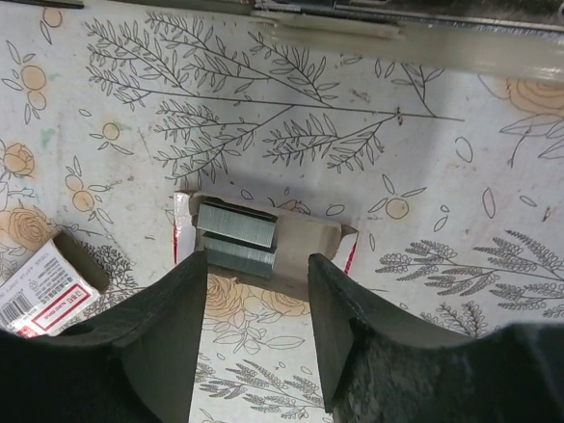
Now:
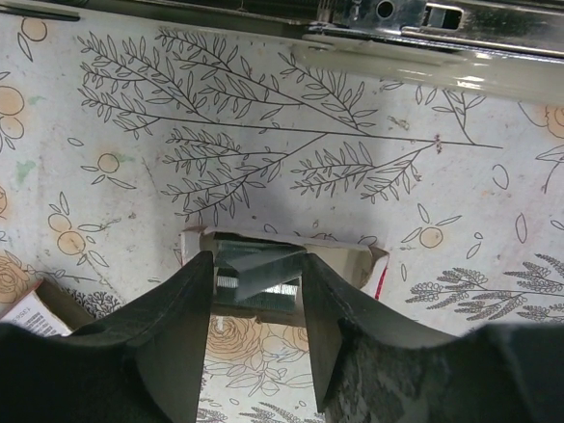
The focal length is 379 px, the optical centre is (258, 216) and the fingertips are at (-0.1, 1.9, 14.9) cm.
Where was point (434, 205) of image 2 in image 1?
[398, 176]
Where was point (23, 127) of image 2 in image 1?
[45, 100]
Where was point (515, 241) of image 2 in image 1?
[483, 216]
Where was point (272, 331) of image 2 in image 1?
[252, 292]
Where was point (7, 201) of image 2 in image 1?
[34, 163]
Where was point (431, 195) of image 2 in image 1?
[395, 166]
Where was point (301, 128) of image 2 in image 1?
[270, 101]
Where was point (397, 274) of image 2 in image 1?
[366, 243]
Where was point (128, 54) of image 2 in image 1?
[124, 36]
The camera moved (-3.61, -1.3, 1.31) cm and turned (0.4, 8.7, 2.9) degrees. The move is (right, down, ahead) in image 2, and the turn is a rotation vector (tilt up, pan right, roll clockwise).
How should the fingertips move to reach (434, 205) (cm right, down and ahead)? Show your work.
Match in image 1: (398, 176)
Lens distortion: small
Without the rotation = (398, 176) rotated by (-0.4, -8.7, -2.9) degrees = (334, 175)
Shift in x = 334 - 434 = -100 px
Pixels from centre = 334 - 258 = 76 px
Depth = (focal length · move right - pixels from centre · move ahead) / shift = (379 · (-3.61) - 76 · 1.31) / (-100) = (-1368.19 - 99.56) / (-100) = -1467.75 / (-100) = 14.7 cm
Right of the camera = (x - centre x) · depth / focal length = (434 - 258) · 14.7 / 379 = 6.8 cm
Down from the camera = (y - centre y) · depth / focal length = (205 - 216) · 14.7 / 379 = -0.4 cm
From the fingertips = (right, down, depth) - fingertips = (6.8, -0.4, 14.7) - (-0.1, 1.9, 14.9) = (6.9, -2.3, -0.2) cm
Between the fingers? no
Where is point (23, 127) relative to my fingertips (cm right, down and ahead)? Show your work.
Match in image 1: (45, 100)
Lens distortion: small
Without the rotation = (45, 100) rotated by (-0.4, -8.7, -2.9) degrees = (-44, 104)
Shift in x = -44 - 23 = -67 px
Pixels from centre = -44 - 258 = -302 px
Depth = (focal length · move right - pixels from centre · move ahead) / shift = (379 · (-3.61) - (-302) · 1.31) / (-67) = (-1368.19 - (-395.62)) / (-67) = -972.57 / (-67) = 14.5 cm
Right of the camera = (x - centre x) · depth / focal length = (23 - 258) · 14.5 / 379 = -9.0 cm
Down from the camera = (y - centre y) · depth / focal length = (127 - 216) · 14.5 / 379 = -3.4 cm
From the fingertips = (right, down, depth) - fingertips = (-9.0, -3.4, 14.5) - (-0.1, 1.9, 14.9) = (-8.9, -5.3, -0.4) cm
Between the fingers? no
